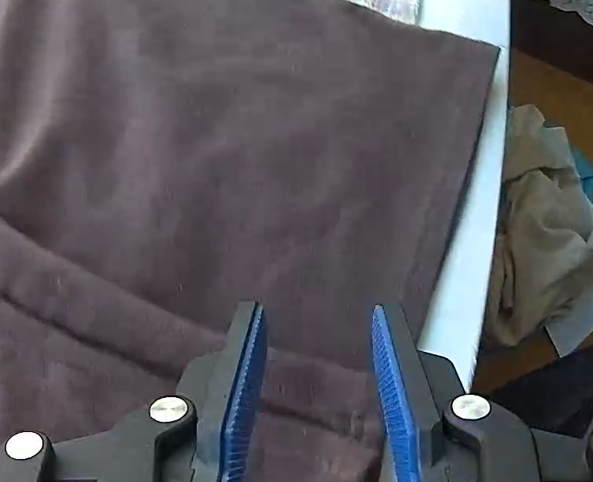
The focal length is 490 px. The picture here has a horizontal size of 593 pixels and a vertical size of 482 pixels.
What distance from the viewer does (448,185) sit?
23.1 centimetres

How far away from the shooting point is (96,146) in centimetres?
21.7

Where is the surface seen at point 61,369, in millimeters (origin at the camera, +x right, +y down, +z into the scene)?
(-95, 53, 176)

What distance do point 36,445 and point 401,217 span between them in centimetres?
18.6

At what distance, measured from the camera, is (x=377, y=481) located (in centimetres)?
17.8

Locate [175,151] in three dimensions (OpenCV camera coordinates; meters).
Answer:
(-0.057, -0.041, 0.222)

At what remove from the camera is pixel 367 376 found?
0.632 feet

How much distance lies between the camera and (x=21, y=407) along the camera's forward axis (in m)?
0.167

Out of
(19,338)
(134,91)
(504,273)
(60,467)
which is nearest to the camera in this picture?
(60,467)

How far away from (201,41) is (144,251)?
11.8 cm

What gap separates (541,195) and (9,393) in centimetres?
59.4

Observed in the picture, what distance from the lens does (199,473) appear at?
2.81 inches

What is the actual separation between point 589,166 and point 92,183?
79.0 centimetres

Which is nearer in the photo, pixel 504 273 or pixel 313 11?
pixel 313 11

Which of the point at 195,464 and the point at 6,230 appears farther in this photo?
the point at 6,230

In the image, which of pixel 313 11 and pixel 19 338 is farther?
pixel 313 11

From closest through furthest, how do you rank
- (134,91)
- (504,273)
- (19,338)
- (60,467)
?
1. (60,467)
2. (19,338)
3. (134,91)
4. (504,273)

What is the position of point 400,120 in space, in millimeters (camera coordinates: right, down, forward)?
(53, -61, 238)

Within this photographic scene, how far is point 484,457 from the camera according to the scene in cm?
6.8

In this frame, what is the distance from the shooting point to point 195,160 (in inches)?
8.74

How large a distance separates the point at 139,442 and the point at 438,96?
0.744 feet

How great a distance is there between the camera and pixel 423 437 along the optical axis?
0.075 m

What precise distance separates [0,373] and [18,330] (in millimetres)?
21
